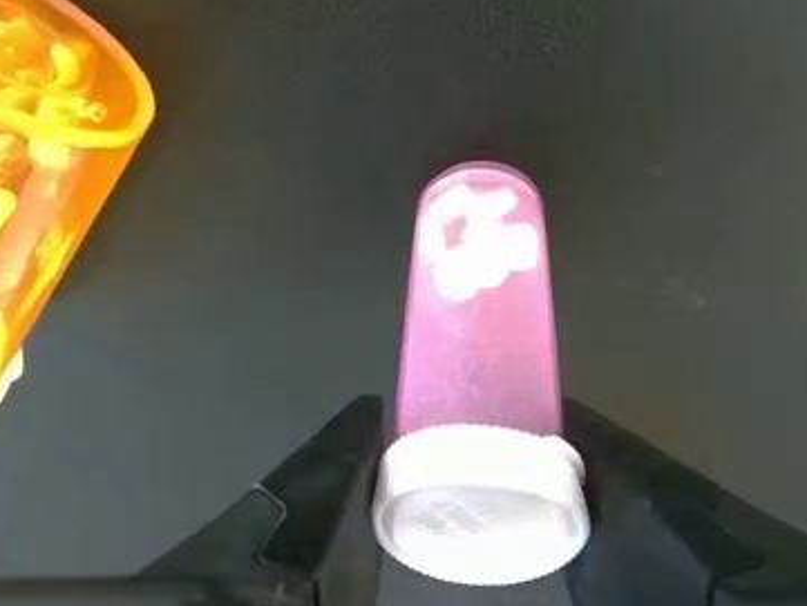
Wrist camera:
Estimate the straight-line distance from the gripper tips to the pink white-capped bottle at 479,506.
around 0.030m
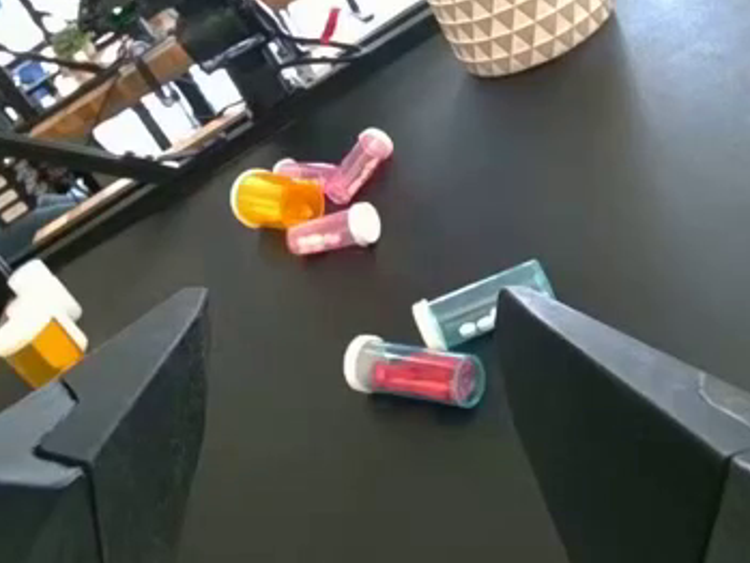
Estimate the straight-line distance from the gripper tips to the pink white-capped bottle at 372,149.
around 0.439m
